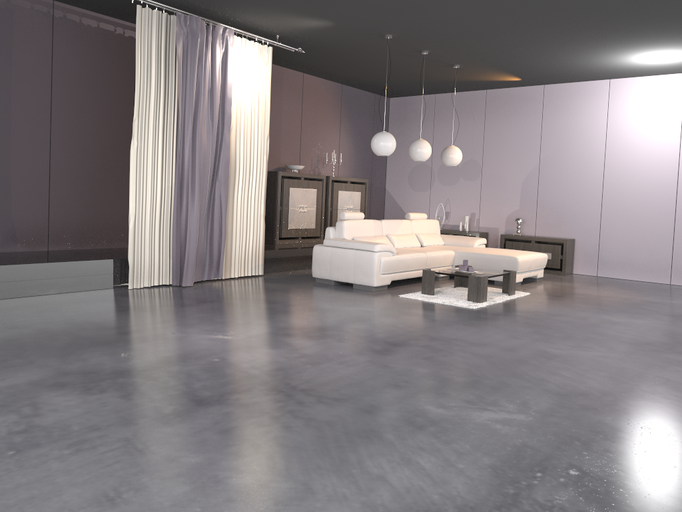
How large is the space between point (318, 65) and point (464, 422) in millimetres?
7009

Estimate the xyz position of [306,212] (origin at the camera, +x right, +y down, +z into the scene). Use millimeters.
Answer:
(-530, -224, 9123)

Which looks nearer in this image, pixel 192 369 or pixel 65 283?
pixel 192 369

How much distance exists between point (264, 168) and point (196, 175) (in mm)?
1217

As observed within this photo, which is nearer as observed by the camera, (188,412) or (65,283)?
(188,412)

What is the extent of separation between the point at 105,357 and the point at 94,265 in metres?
2.55

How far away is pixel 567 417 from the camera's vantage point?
2885 millimetres

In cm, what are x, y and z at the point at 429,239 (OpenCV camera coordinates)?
(126, 18, 837)

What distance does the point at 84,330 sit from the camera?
165 inches

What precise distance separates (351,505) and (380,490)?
0.15 meters

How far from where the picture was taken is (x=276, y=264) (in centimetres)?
783

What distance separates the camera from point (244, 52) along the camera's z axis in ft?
22.9

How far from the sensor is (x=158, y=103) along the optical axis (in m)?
6.10

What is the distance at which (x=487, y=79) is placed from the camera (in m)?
9.29

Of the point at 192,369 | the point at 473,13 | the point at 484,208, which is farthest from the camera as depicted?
the point at 484,208

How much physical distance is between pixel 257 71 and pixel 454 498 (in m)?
6.00

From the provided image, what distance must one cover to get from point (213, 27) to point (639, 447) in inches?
224

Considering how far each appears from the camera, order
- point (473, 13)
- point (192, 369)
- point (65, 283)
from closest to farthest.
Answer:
point (192, 369), point (65, 283), point (473, 13)

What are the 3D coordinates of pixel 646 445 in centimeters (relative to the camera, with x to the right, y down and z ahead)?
(134, 95, 258)

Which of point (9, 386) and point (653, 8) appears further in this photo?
point (653, 8)

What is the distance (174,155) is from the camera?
6298 mm

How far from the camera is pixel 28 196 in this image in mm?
6268

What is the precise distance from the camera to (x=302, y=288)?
6575 mm
